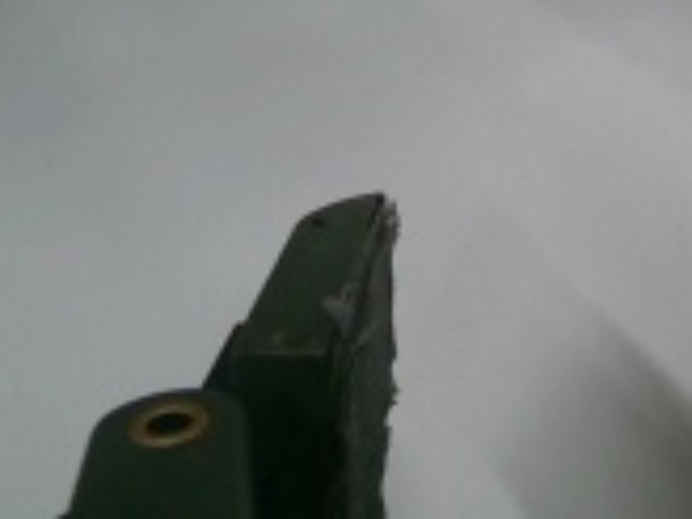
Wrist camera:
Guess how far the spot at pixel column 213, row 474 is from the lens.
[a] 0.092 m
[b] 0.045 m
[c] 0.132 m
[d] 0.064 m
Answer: [d] 0.064 m
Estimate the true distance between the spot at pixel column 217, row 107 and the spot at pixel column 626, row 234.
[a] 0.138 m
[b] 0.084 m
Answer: [b] 0.084 m
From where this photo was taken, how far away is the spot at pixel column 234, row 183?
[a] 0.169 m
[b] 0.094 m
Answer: [a] 0.169 m
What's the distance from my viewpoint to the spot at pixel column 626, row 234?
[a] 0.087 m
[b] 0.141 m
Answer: [b] 0.141 m
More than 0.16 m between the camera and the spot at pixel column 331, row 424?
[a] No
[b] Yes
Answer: [a] No
